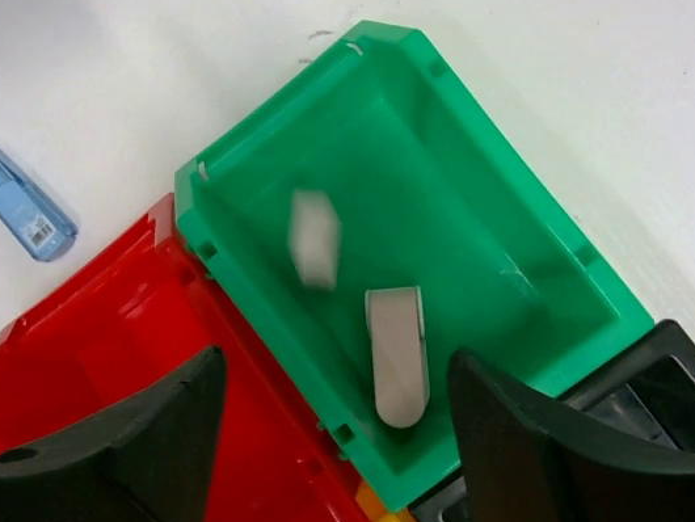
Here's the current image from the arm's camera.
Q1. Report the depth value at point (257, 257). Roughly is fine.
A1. That's 25 centimeters.

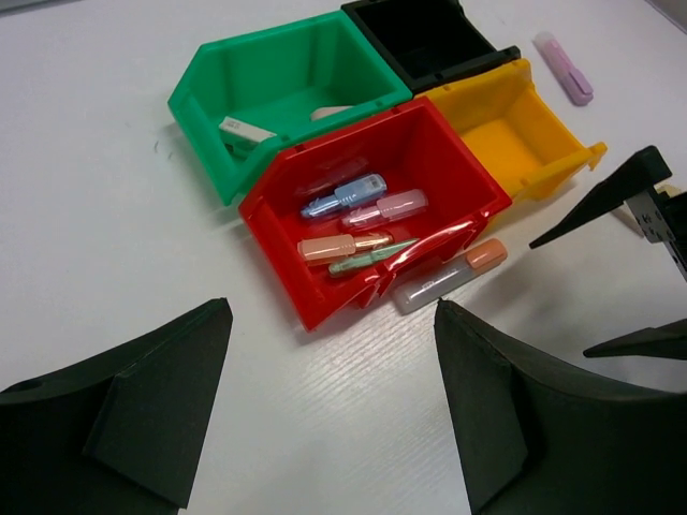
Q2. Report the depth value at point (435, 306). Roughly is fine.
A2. That's 37 centimeters.

